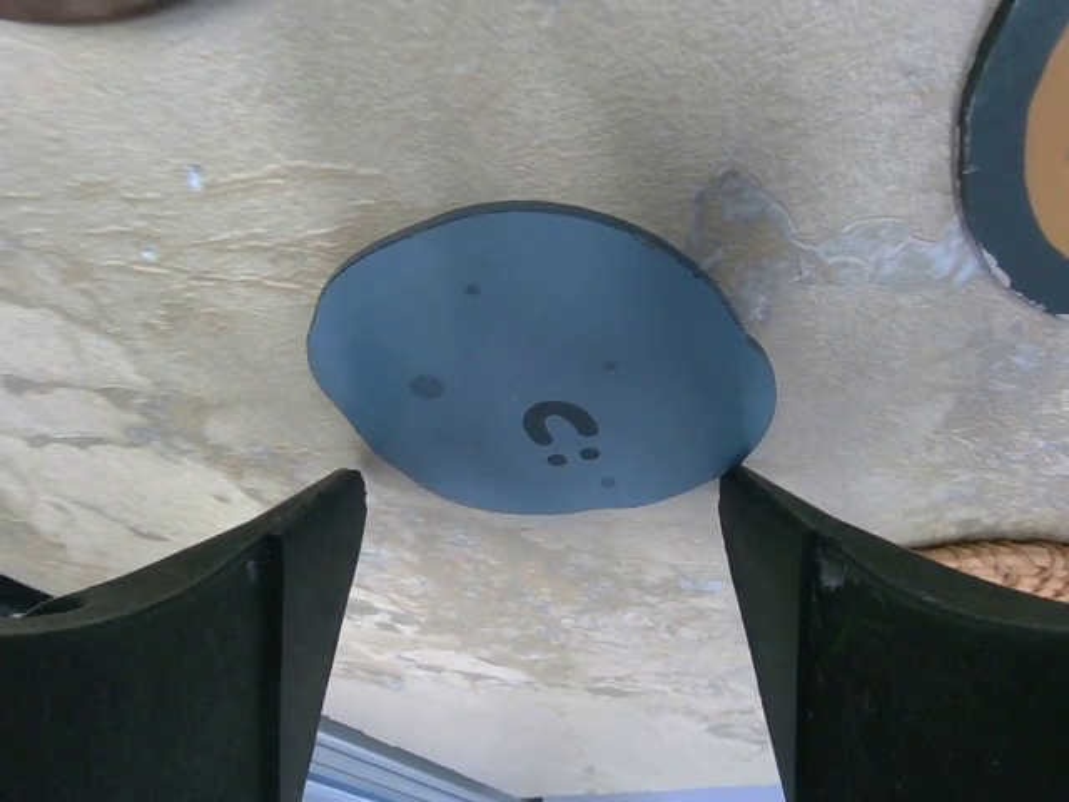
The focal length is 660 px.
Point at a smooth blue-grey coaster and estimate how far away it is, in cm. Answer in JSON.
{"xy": [531, 358], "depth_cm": 12.0}
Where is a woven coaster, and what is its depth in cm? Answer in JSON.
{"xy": [1033, 567], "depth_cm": 16.0}
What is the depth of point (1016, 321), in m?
0.11
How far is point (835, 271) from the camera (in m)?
0.10
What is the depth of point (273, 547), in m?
0.10
